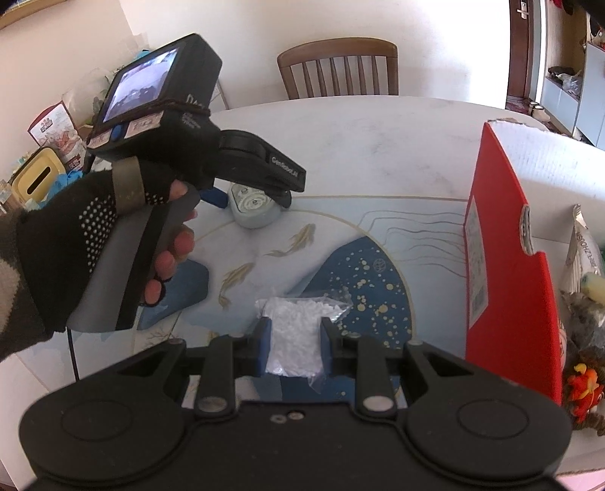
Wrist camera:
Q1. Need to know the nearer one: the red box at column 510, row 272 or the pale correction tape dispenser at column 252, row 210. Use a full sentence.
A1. Comparing the red box at column 510, row 272 with the pale correction tape dispenser at column 252, row 210, the nearer to the camera is the red box.

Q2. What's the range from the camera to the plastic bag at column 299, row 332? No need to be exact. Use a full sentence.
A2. From the lens, the plastic bag at column 299, row 332 is about 14 centimetres away.

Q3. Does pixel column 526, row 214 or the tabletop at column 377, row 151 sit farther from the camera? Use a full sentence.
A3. Out of pixel column 526, row 214 and the tabletop at column 377, row 151, the one further from the camera is the tabletop at column 377, row 151.

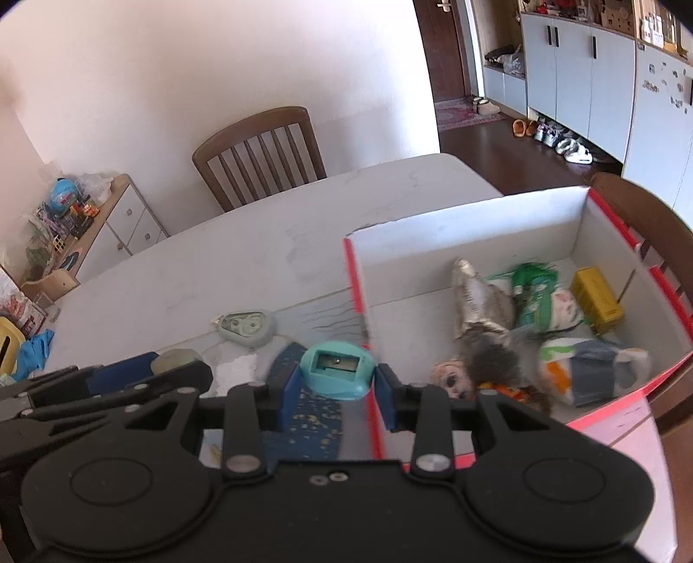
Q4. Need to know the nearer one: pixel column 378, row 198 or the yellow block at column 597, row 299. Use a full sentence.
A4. Comparing pixel column 378, row 198 with the yellow block at column 597, row 299, the nearer to the camera is the yellow block at column 597, row 299.

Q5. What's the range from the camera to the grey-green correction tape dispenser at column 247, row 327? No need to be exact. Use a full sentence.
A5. From the lens, the grey-green correction tape dispenser at column 247, row 327 is about 39 centimetres away.

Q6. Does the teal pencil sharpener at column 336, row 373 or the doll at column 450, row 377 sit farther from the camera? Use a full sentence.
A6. Out of the teal pencil sharpener at column 336, row 373 and the doll at column 450, row 377, the one further from the camera is the doll.

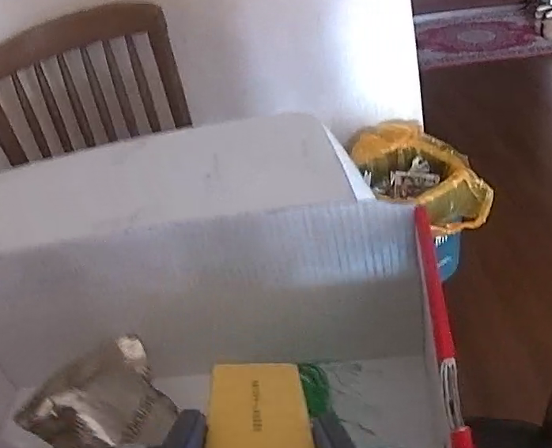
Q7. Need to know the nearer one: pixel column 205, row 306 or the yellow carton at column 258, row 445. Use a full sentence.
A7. Comparing pixel column 205, row 306 with the yellow carton at column 258, row 445, the nearer to the camera is the yellow carton at column 258, row 445.

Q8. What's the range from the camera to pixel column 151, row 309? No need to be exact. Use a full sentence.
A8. From the lens, pixel column 151, row 309 is about 31 centimetres away.

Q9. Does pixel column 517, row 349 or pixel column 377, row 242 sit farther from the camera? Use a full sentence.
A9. Out of pixel column 517, row 349 and pixel column 377, row 242, the one further from the camera is pixel column 517, row 349.

